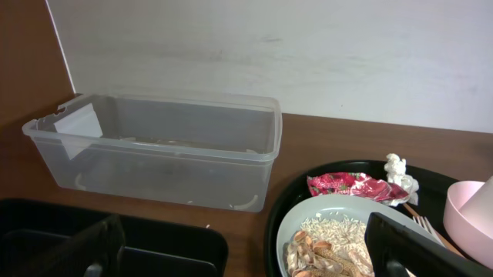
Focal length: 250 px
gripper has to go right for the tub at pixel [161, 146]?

No

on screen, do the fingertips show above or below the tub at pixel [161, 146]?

In the shot, the fingertips are below the tub at pixel [161, 146].

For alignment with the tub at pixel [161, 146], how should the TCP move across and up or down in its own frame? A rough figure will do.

The gripper should go 0.10 m to the left and 0.06 m down.

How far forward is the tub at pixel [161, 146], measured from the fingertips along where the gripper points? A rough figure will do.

I'd say 0.18 m.

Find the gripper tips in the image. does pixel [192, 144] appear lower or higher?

Pixel [192, 144] is higher in the image.

